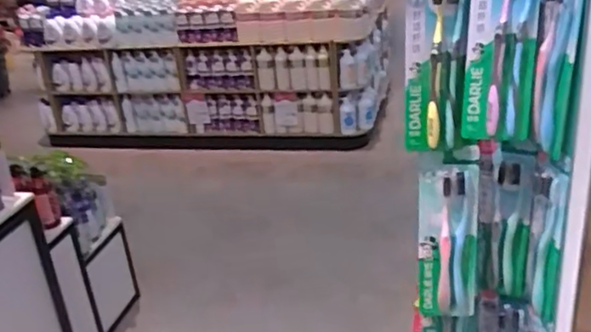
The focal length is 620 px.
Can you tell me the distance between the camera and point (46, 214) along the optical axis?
187.2 centimetres

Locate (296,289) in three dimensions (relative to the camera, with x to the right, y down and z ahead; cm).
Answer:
(0.5, 48.2, 242.5)

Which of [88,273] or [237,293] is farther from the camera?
[237,293]

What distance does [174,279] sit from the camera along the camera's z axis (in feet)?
7.945

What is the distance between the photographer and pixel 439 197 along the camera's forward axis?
0.759m

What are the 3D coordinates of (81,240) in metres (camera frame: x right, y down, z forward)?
(-0.693, 0.243, 2.019)

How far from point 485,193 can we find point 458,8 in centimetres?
23.9

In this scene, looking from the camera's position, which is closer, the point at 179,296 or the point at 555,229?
the point at 555,229

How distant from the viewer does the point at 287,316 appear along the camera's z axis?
93.08 inches

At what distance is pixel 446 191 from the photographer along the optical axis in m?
0.757

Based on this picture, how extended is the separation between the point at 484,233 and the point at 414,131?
7.00 inches

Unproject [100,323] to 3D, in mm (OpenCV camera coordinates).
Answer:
(-687, 557, 2198)

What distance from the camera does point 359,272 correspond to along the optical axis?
2436 millimetres

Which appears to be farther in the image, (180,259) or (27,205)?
(180,259)

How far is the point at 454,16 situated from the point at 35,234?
1565mm

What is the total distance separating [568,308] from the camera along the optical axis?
72.8cm

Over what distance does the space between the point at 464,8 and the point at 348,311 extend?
1.824m

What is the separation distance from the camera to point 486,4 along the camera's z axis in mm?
666

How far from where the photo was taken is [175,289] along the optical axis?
2.396 m

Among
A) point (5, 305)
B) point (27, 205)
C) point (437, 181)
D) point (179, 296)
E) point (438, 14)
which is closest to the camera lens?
point (438, 14)

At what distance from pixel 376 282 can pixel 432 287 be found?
1.622 meters

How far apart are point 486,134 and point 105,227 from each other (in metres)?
1.733

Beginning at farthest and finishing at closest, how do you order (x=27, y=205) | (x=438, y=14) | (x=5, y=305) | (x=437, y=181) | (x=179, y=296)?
1. (x=179, y=296)
2. (x=5, y=305)
3. (x=27, y=205)
4. (x=437, y=181)
5. (x=438, y=14)
